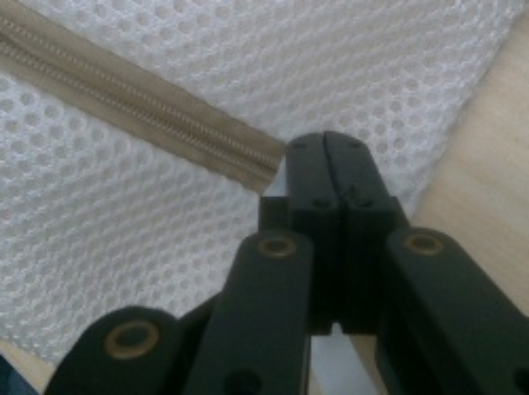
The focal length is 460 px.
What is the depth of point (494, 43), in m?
0.11
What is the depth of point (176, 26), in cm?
11.4
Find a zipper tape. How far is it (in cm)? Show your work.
Position in the image: (153, 113)
Opposite edges: (28, 79), (58, 25)
Apparent span = √((58 - 28)² + (79 - 25)²) = 62 px
Actual span ≈ 1.6 cm
Distance = focal length · actual span / apparent span = 460 · 1.6 / 62 = 11.9 cm
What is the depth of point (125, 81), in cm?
11.6
